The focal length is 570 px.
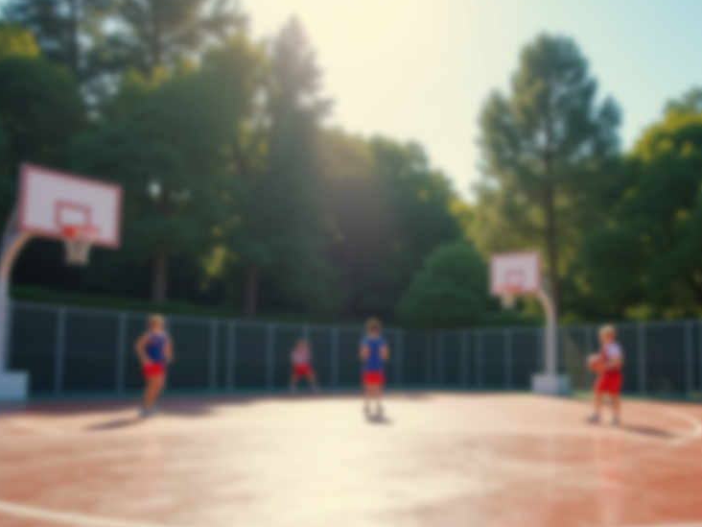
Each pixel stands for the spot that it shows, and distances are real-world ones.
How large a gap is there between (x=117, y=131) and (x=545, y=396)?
2103 cm

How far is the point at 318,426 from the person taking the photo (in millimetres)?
9553

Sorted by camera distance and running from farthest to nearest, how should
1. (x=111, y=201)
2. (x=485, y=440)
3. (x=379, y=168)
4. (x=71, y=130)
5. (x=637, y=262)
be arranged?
(x=379, y=168)
(x=71, y=130)
(x=637, y=262)
(x=111, y=201)
(x=485, y=440)

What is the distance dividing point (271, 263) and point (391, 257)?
36.8 feet

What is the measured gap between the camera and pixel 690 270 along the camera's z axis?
22176 millimetres

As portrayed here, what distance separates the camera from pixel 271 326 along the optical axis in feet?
77.7

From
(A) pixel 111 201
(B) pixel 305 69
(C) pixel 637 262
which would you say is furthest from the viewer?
(B) pixel 305 69

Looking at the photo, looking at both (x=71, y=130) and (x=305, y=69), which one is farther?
(x=305, y=69)

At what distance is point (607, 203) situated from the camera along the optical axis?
28891 mm

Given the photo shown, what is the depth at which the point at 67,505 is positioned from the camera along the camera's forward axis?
4549mm

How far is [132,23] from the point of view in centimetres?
3776

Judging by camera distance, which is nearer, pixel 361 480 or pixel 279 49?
pixel 361 480

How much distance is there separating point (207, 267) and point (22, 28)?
16578 mm

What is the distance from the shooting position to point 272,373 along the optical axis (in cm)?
2344

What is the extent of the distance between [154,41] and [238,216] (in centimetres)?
1330

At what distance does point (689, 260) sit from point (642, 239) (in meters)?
3.03

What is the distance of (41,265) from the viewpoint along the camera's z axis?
2893 centimetres

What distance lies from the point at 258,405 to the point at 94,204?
764 cm

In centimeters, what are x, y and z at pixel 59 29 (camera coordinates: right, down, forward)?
(-1675, -1359, 3837)

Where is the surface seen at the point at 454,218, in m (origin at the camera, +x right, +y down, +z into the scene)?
(8.11, -3.45, 44.27)

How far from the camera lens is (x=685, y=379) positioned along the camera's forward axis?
1789 centimetres

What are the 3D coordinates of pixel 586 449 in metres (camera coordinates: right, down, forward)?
(2.96, 2.35, 6.73)

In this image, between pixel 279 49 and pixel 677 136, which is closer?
pixel 677 136
